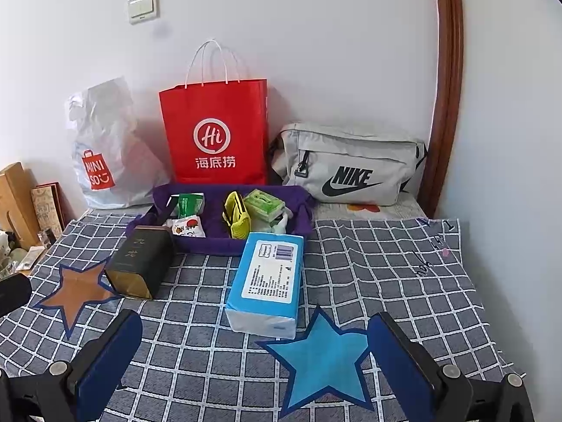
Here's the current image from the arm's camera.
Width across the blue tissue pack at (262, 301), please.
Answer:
8.9 cm
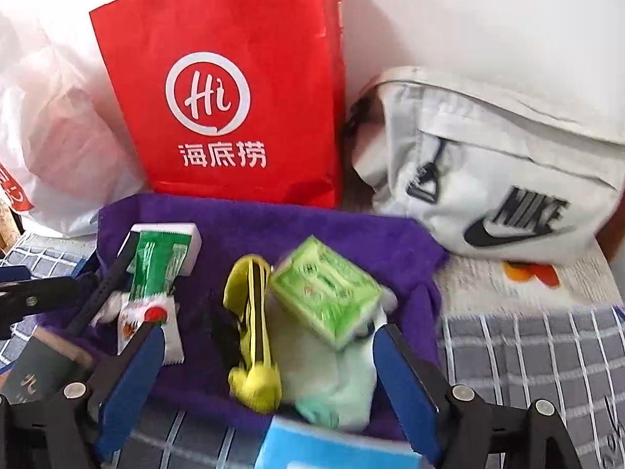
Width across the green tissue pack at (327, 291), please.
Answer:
7.7 cm
